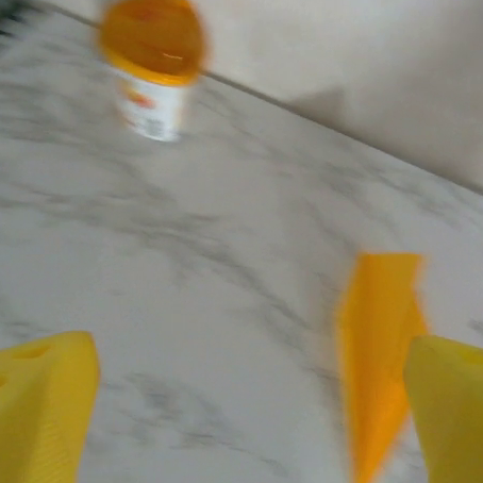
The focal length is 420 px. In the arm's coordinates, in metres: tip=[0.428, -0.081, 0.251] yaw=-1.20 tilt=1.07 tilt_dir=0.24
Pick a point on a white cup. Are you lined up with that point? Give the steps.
White cup: at (151, 69)
Where the gripper would land if lowered straight down: (176, 436)
Offset right in the image ≈ -0.054 m
Offset up in the image ≈ 0.257 m
Image right, in the arm's axes = (cos(yaw), sin(yaw)) = (cos(-1.20), sin(-1.20)) = (0.362, -0.932)
Image up, in the arm's axes = (-sin(yaw), cos(yaw)) = (0.932, 0.362)
Move = offset right × image right + offset up × image up = -0.054 × (0.362, -0.932) + 0.257 × (0.932, 0.362) = (0.220, 0.143) m
New position = tip + move = (0.428, -0.081) + (0.220, 0.143) = (0.648, 0.062) m
Length of the move = √(0.220² + 0.143²) = 0.262 m
Lined up (within 0.02 m)? 0.262 ≥ 0.02, so no
